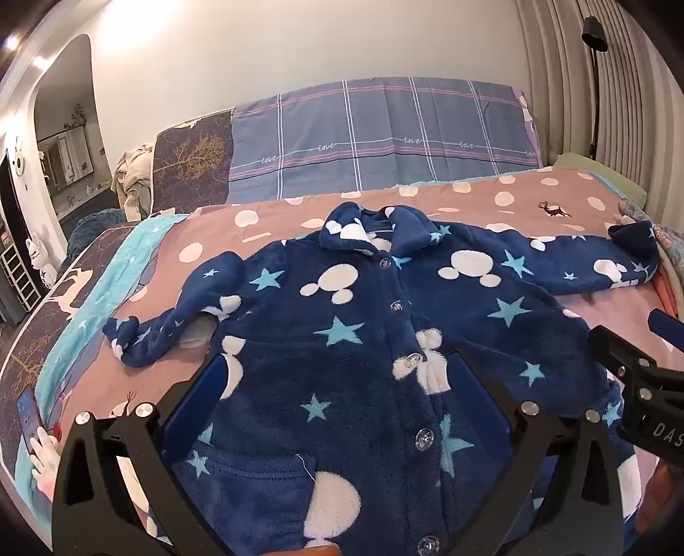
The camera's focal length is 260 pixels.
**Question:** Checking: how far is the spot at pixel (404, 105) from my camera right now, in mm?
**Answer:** It's roughly 938 mm from the lens.

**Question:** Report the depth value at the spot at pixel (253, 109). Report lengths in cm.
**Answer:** Roughly 100.6 cm.

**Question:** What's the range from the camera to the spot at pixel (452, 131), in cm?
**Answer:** I'd say 93.4 cm.

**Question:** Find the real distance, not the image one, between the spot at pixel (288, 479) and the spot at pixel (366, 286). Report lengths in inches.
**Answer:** That's roughly 9.5 in.

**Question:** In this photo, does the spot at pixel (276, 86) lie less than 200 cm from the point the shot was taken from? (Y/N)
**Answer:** Y.

